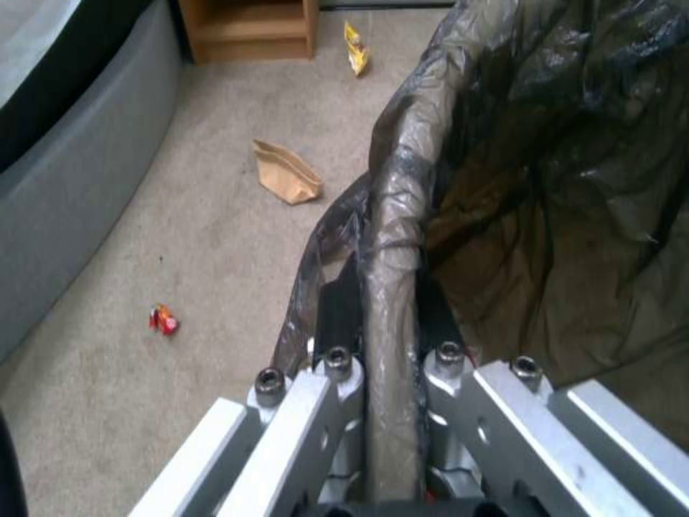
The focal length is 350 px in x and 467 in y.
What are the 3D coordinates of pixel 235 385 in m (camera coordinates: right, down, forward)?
(-0.186, 0.155, 0.596)

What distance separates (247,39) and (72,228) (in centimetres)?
71.1

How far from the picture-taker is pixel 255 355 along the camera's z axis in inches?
24.41

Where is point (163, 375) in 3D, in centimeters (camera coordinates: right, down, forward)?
(-31.5, 14.7, 61.1)

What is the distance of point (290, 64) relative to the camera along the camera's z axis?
113.6 centimetres

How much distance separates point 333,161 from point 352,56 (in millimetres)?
399

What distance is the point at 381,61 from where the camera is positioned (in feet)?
3.748

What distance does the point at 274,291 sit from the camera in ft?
2.246

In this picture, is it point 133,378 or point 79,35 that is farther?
point 79,35

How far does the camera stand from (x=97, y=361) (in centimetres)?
62.7

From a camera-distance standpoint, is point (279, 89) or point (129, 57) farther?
point (279, 89)

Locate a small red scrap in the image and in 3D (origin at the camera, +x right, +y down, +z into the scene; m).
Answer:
[163,321], at (-0.335, 0.082, 0.651)

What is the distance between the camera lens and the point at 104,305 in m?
0.681

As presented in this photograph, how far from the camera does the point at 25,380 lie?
1.996 ft

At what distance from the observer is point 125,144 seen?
0.787 metres

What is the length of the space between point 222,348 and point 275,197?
29.8 cm

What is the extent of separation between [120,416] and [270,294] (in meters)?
0.287

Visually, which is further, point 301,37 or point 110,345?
point 301,37
